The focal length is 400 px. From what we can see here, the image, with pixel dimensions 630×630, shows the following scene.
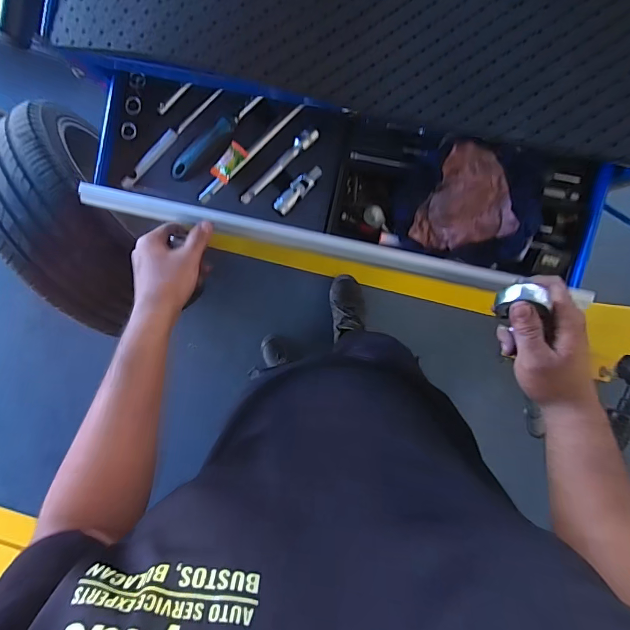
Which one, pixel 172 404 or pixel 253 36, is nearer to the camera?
pixel 253 36

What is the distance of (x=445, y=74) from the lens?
0.41m

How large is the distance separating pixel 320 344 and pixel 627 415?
83.2cm

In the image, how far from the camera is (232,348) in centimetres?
136.7

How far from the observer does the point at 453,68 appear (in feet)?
1.33

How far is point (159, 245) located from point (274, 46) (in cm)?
23.3

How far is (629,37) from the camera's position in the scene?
401 mm

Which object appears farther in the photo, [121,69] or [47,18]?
[121,69]

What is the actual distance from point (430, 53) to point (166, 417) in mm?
1232

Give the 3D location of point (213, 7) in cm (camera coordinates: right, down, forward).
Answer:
(-10.1, -30.0, 37.5)

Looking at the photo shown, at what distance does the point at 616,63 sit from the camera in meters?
0.40

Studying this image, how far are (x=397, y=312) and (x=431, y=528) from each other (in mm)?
1075

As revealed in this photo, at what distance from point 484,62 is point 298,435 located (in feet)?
1.29

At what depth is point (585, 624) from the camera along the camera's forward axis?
204 millimetres

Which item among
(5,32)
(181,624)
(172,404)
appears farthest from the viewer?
(172,404)

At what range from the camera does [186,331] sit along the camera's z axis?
4.383 ft

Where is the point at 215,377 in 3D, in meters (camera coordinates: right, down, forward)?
(-0.351, 0.210, 1.350)

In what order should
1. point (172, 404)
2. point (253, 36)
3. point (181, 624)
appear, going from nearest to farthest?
point (181, 624) < point (253, 36) < point (172, 404)

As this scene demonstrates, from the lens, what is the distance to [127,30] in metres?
0.38

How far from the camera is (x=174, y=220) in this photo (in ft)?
1.52

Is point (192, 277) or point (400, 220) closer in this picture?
point (192, 277)

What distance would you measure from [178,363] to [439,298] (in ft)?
2.81

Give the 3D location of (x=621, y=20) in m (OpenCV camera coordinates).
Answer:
(0.278, -0.273, 0.399)
